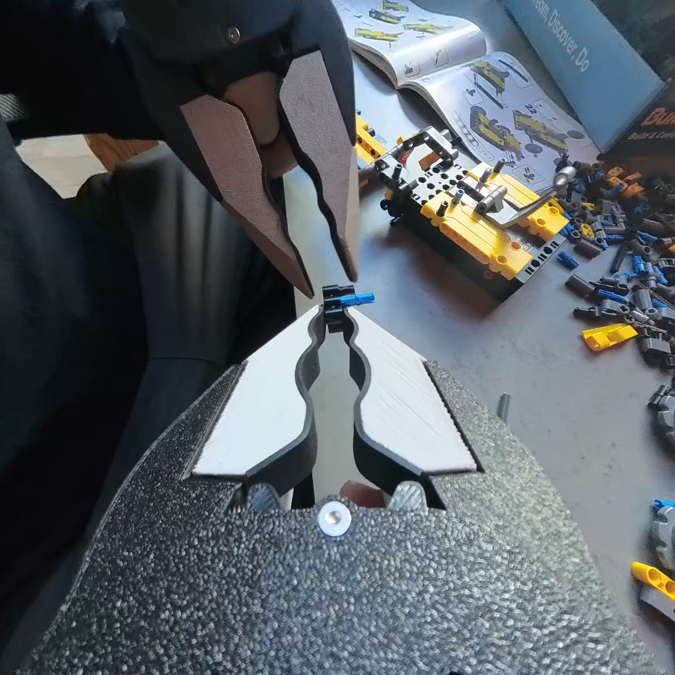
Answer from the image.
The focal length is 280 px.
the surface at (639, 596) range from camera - 5 in
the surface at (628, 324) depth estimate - 8 in
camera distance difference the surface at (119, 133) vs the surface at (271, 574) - 8 in
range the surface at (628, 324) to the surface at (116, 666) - 11 in
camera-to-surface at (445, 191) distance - 8 in
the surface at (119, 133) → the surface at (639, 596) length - 19 in
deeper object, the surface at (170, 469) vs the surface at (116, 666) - the surface at (170, 469)
